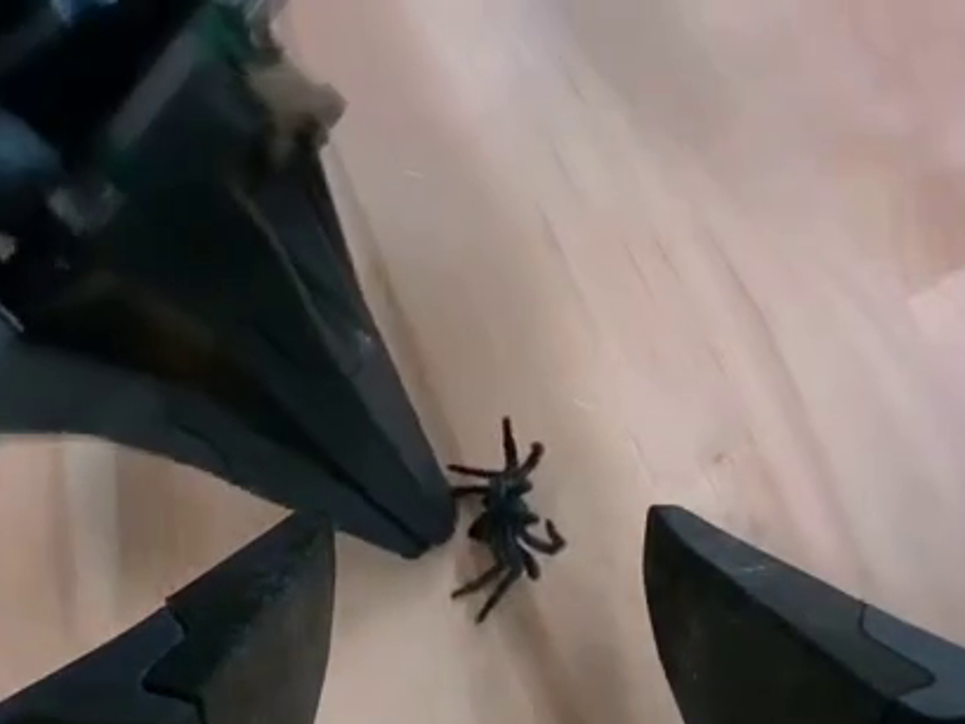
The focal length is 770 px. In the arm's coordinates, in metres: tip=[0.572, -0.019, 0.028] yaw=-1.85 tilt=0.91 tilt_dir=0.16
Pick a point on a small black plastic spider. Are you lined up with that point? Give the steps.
Small black plastic spider: pixel (503, 522)
Spot straight below the gripper: (563, 579)
Offset right in the picture ≈ -0.011 m
Offset up in the picture ≈ 0.012 m
Picture right, in the arm's axes = (cos(yaw), sin(yaw)) = (cos(-1.85), sin(-1.85)) = (-0.276, -0.961)
Picture up, in the arm's axes = (-sin(yaw), cos(yaw)) = (0.961, -0.276)
Move = offset right × picture right + offset up × picture up = -0.011 × (-0.276, -0.961) + 0.012 × (0.961, -0.276) = (0.015, 0.007) m
New position = tip + move = (0.572, -0.019) + (0.015, 0.007) = (0.587, -0.012) m
Distance to move = √(0.015² + 0.007²) = 0.017 m
Lined up (within 0.02 m)? 0.017 < 0.02, so yes
